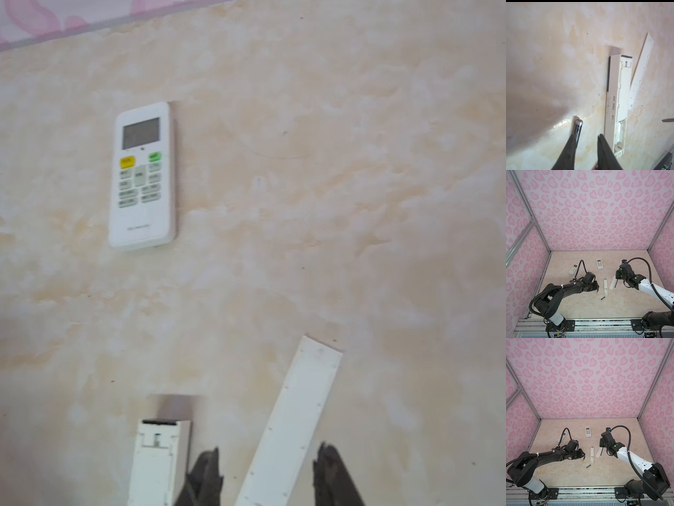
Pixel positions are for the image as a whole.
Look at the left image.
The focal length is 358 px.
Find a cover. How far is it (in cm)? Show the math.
Location: (292, 445)
Edges: (258, 446), (303, 464)
Apparent size = √((303 - 258)² + (464 - 446)²) = 48 px
Real size ≈ 3.1 cm
Distance from the camera = focal length × real size / apparent size = 358 × 3.1 / 48 = 23.1 cm
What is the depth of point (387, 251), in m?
0.258
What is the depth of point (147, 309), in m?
0.283
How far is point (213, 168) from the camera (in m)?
0.314
